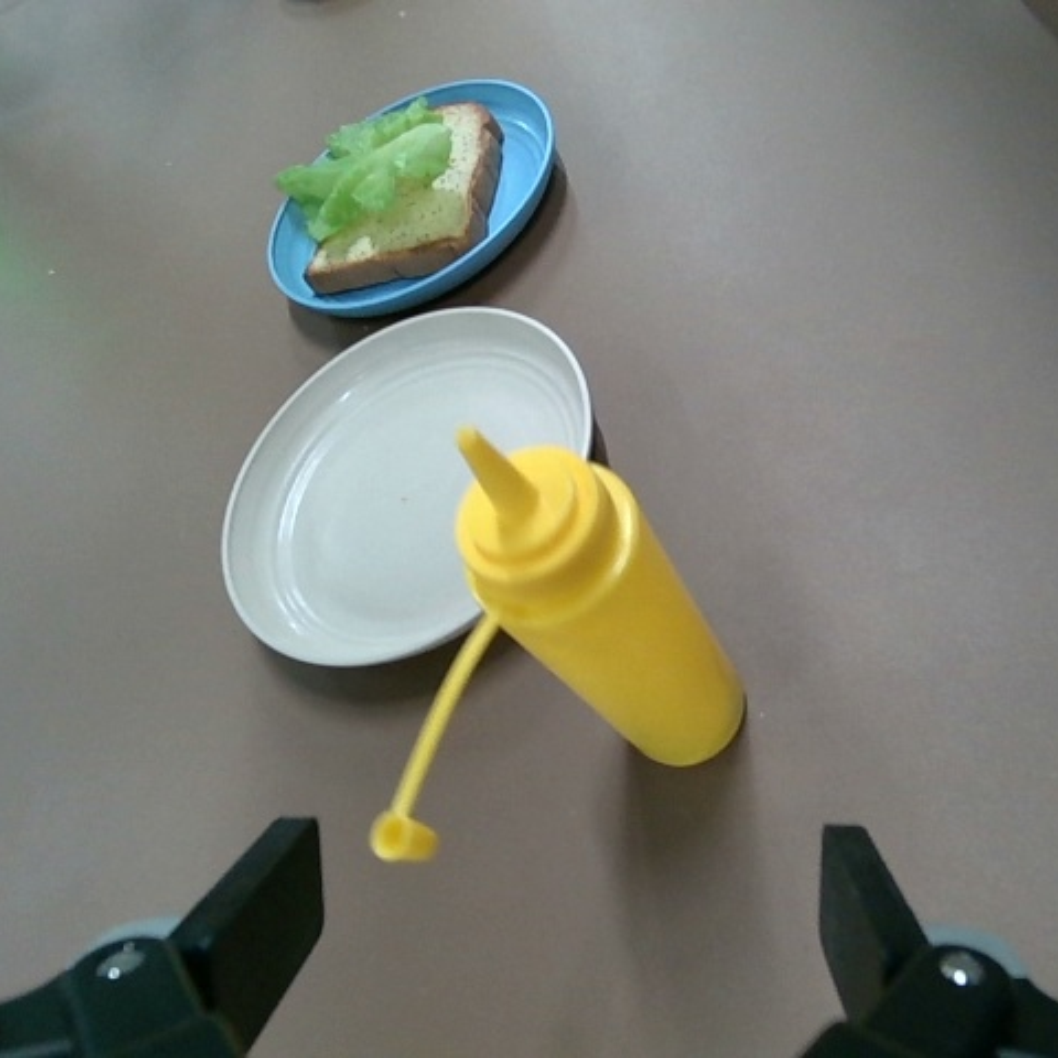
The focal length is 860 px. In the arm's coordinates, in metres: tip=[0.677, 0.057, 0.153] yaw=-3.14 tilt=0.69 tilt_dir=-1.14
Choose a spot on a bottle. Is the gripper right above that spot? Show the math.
Bottle: at (569, 567)
Spot straight below the gripper: (745, 906)
Offset right in the picture ~ -0.005 m
Offset up in the picture ~ 0.061 m
Picture right, in the arm's axes = (cos(yaw), sin(yaw)) = (cos(-3.14), sin(-3.14)) = (-1.000, -0.002)
Picture up, in the arm's axes = (-sin(yaw), cos(yaw)) = (0.002, -1.000)
Move = offset right * picture right + offset up * picture up = -0.005 * (-1.000, -0.002) + 0.061 * (0.002, -1.000) = (0.005, -0.061) m
New position = tip + move = (0.677, 0.057) + (0.005, -0.061) = (0.682, -0.004) m
Distance to move = sqrt(0.005**2 + (-0.061)**2) = 0.061 m
Lined up (within 0.02 m)? 0.061 >= 0.02, so no
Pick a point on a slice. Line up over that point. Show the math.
Slice: at (437, 221)
Spot straight below the gripper: (745, 906)
Offset right in the picture ~ -0.153 m
Offset up in the picture ~ 0.377 m
Picture right, in the arm's axes = (cos(yaw), sin(yaw)) = (cos(-3.14), sin(-3.14)) = (-1.000, -0.002)
Picture up, in the arm's axes = (-sin(yaw), cos(yaw)) = (0.002, -1.000)
Move = offset right * picture right + offset up * picture up = -0.153 * (-1.000, -0.002) + 0.377 * (0.002, -1.000) = (0.154, -0.377) m
New position = tip + move = (0.677, 0.057) + (0.154, -0.377) = (0.831, -0.320) m
Distance to move = sqrt(0.154**2 + (-0.377)**2) = 0.407 m
Already lined up (within 0.02 m)? 0.407 >= 0.02, so no
